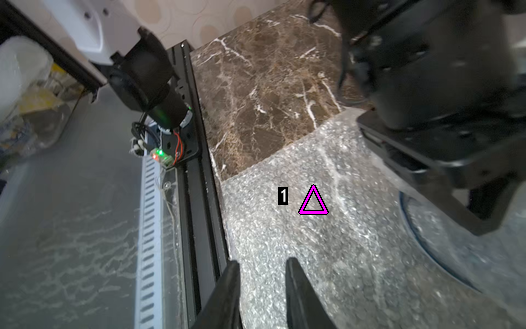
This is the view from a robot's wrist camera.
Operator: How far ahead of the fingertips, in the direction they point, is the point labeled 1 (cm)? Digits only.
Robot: 12.7
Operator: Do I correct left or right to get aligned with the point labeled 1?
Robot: right
